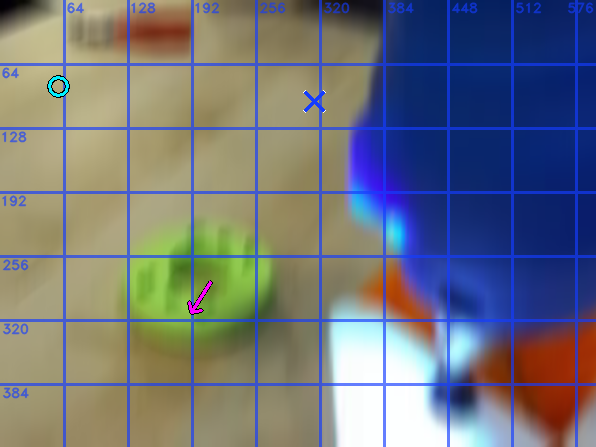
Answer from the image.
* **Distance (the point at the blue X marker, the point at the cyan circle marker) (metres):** 0.240
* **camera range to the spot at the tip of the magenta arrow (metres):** 0.381
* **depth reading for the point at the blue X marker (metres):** 0.643
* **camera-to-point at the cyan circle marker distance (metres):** 0.643
